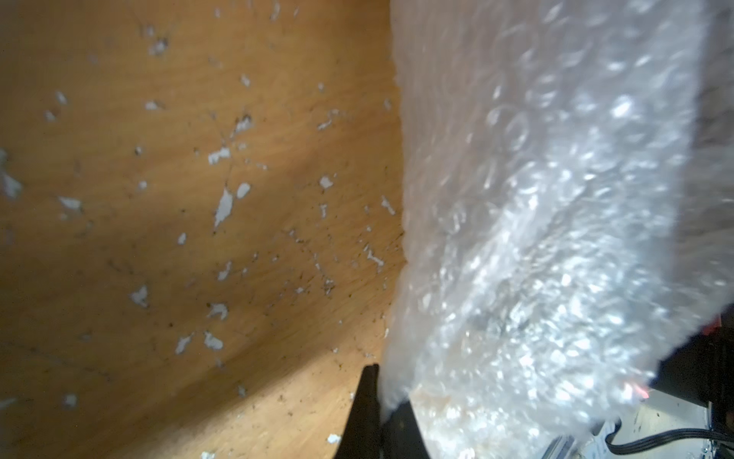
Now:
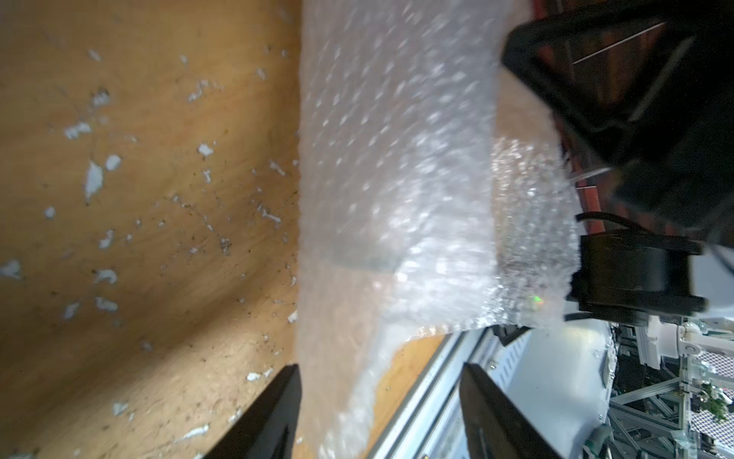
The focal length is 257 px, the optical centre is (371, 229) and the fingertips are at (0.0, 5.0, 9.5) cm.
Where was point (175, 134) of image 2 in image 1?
[301, 164]
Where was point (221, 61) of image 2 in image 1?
[352, 90]
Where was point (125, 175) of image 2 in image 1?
[252, 204]
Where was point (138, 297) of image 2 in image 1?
[242, 336]
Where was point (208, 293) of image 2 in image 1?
[305, 340]
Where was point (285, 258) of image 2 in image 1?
[382, 307]
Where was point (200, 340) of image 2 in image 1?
[290, 391]
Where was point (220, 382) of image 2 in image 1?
[302, 442]
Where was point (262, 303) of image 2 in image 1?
[353, 356]
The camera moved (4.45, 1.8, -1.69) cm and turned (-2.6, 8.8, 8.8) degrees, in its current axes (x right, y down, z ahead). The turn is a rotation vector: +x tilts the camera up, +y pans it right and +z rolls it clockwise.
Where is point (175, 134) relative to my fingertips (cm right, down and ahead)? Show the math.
Match in image 1: (301, 164)
Lens distortion: small
Corrected for the turn = (301, 164) rotated by (2.6, -8.8, -8.8) degrees = (244, 163)
Parallax in x = 244 − 175 = 69 px
Pixels from centre = 244 − 371 = -127 px
Depth = (focal length × move right − pixels from centre × move ahead) ÷ parallax = (257 × 4.45 − (-127) × (-1.69)) ÷ 69 = (1143.65 − 214.63) ÷ 69 = 929.02 ÷ 69 = 13.5 cm
Right of the camera ≈ -10.4 cm
Down from the camera ≈ -4.7 cm
From the fingertips = (right, down, depth) − fingertips = (-10.4, -4.7, 13.5) − (0.0, 5.0, 9.5) = (-10.4, -9.7, 4.0) cm
Would the fingertips close on that exact spot? no
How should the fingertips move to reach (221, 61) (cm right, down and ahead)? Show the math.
Match in image 1: (352, 90)
Lens distortion: small
Corrected for the turn = (352, 90) rotated by (2.6, -8.8, -8.8) degrees = (287, 78)
Parallax in x = 287 − 221 = 66 px
Pixels from centre = 287 − 371 = -84 px
Depth = (focal length × move right − pixels from centre × move ahead) ÷ parallax = (257 × 4.45 − (-84) × (-1.69)) ÷ 66 = (1143.65 − 141.96) ÷ 66 = 1001.69 ÷ 66 = 15.2 cm
Right of the camera ≈ -9.0 cm
Down from the camera ≈ -9.4 cm
From the fingertips = (right, down, depth) − fingertips = (-9.0, -9.4, 15.2) − (0.0, 5.0, 9.5) = (-9.0, -14.4, 5.7) cm
Would the fingertips close on that exact spot? no
